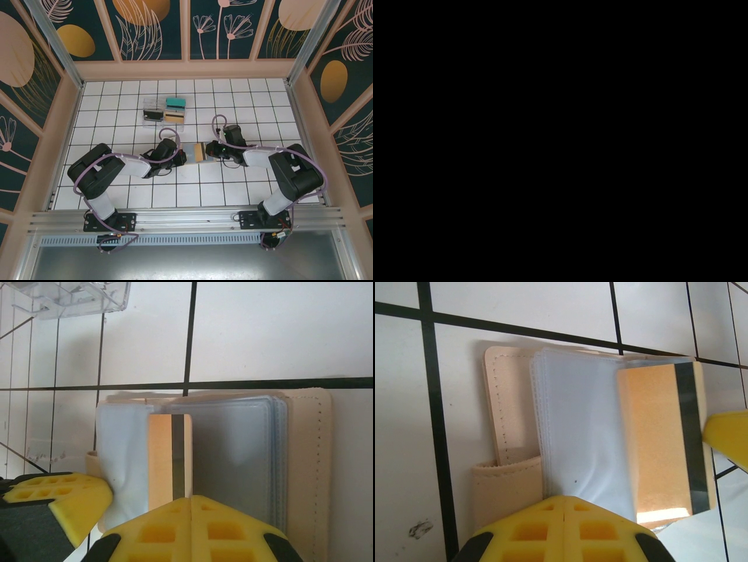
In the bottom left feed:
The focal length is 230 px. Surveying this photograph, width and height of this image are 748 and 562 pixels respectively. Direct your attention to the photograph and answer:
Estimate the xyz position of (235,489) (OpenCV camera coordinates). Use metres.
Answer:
(0.022, 0.029, 0.102)

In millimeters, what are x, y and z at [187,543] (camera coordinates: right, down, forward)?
(0, 31, 59)

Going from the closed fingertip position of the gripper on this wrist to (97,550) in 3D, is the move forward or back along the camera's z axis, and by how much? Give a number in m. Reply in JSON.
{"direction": "back", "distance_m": 0.037}

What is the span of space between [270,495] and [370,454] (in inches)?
1.48

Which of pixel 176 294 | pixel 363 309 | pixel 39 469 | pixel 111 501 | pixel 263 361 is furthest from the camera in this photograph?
pixel 39 469

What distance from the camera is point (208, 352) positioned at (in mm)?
121

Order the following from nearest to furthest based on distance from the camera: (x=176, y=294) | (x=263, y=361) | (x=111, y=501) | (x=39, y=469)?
1. (x=263, y=361)
2. (x=176, y=294)
3. (x=111, y=501)
4. (x=39, y=469)

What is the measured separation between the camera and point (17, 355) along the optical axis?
364mm

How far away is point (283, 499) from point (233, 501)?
0.021m

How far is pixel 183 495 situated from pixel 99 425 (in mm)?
89

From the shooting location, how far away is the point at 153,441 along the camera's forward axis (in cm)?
11.9

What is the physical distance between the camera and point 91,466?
180 millimetres

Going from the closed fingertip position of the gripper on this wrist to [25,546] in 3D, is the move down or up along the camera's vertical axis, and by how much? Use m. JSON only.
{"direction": "down", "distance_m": 0.038}

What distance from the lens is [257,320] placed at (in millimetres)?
104

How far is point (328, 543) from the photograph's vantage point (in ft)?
0.277

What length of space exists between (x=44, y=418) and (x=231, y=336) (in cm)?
25.7

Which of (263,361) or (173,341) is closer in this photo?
(263,361)

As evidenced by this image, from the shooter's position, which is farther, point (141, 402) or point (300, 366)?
point (141, 402)

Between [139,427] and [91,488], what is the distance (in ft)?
0.197

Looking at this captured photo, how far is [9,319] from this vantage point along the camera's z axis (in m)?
0.398

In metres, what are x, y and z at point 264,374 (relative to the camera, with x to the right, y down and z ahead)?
(0.034, -0.022, 0.101)

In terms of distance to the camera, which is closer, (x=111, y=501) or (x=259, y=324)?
(x=259, y=324)

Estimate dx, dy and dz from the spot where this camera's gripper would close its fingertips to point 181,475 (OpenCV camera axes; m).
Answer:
(-0.004, -0.011, 0.013)

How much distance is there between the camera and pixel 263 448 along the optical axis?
9.4 cm

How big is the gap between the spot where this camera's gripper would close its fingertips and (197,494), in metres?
0.022

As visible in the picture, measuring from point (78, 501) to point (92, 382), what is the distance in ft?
0.338

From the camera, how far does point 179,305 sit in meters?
0.136
